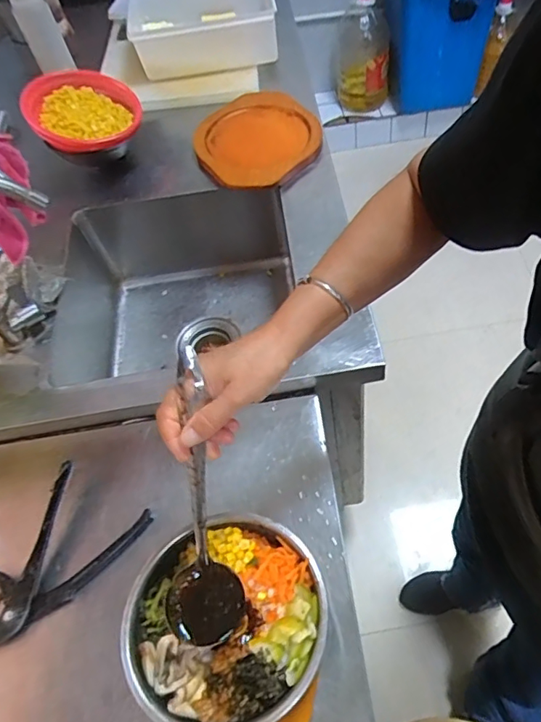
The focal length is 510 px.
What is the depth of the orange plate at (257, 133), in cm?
94.0
